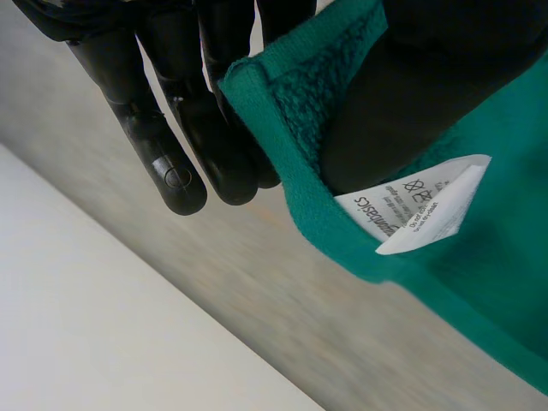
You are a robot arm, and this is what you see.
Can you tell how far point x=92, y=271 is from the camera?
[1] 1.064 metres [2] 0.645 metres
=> [2]
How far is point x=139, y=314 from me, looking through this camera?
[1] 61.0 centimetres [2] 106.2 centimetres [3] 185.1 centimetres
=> [1]
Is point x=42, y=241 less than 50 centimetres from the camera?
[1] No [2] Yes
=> [1]
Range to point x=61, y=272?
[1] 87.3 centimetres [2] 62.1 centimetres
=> [2]
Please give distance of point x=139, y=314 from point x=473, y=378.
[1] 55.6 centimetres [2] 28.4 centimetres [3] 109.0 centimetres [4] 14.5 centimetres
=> [1]
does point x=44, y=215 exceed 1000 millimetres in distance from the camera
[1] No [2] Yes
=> [1]
